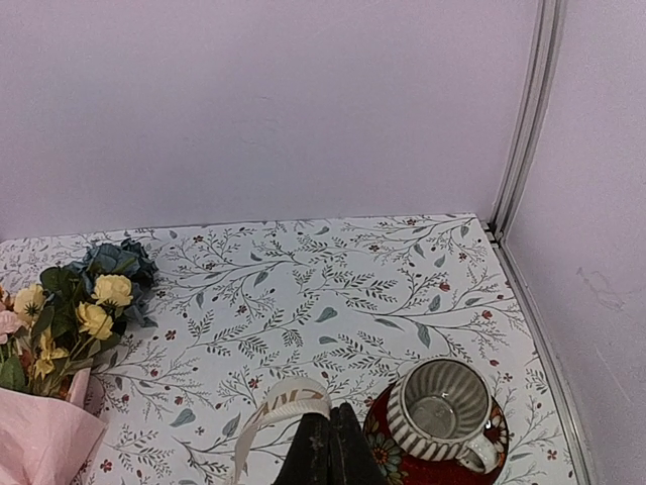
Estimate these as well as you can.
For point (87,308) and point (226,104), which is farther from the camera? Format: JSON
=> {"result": "point (226,104)"}
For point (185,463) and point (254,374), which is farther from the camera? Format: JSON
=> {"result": "point (254,374)"}
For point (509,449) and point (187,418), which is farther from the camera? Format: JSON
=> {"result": "point (187,418)"}
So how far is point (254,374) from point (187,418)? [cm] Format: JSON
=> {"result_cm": 10.0}
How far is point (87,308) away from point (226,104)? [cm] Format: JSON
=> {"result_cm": 33.3}
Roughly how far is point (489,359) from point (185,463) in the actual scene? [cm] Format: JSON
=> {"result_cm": 37.9}
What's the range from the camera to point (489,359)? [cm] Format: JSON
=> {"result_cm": 37.9}
